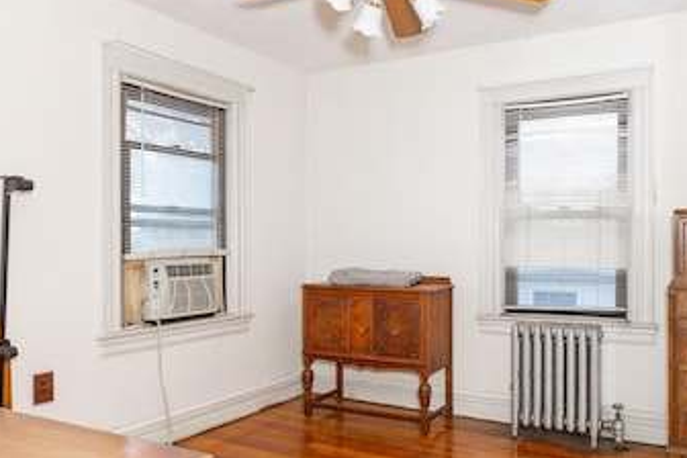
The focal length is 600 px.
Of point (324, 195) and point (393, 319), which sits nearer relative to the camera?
point (393, 319)

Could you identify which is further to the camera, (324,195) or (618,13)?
(324,195)

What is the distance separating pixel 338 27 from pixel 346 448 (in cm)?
235

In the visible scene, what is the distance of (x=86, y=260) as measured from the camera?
3.12m

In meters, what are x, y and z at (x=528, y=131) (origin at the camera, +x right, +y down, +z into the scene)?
(1.14, -0.59, 3.60)

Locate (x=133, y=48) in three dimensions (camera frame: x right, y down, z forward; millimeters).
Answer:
(-1050, -923, 3303)

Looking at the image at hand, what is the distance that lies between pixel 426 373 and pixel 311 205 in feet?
5.22

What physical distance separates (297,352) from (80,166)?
193 centimetres

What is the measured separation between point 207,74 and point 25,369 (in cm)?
184

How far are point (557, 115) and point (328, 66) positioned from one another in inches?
63.8

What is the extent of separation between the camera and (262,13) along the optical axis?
3.36 metres

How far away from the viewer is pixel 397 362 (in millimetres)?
3461

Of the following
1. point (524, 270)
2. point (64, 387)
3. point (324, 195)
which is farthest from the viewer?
point (324, 195)

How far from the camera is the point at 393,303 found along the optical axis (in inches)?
138

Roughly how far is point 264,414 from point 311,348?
54cm

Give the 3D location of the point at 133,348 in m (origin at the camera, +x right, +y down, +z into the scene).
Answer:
(-1.07, 0.63, 3.30)

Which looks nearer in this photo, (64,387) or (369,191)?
(64,387)

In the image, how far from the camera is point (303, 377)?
3.84m

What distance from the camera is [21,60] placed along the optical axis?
2889mm

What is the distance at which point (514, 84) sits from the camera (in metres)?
3.60

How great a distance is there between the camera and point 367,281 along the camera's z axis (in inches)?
145

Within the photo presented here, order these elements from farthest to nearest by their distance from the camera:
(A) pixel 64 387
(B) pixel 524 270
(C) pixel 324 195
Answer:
1. (C) pixel 324 195
2. (B) pixel 524 270
3. (A) pixel 64 387

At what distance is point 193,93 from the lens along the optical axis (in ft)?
12.0
